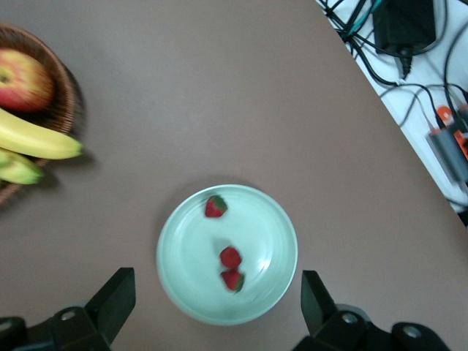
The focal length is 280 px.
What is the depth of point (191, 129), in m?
0.422
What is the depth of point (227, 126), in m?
0.428
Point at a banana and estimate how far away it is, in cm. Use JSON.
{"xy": [36, 139], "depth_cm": 33.1}
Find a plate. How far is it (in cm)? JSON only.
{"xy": [189, 252], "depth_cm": 41.6}
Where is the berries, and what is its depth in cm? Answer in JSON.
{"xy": [215, 207], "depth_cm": 39.8}
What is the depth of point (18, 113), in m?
0.358
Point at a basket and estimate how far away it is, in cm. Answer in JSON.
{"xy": [64, 110], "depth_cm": 37.7}
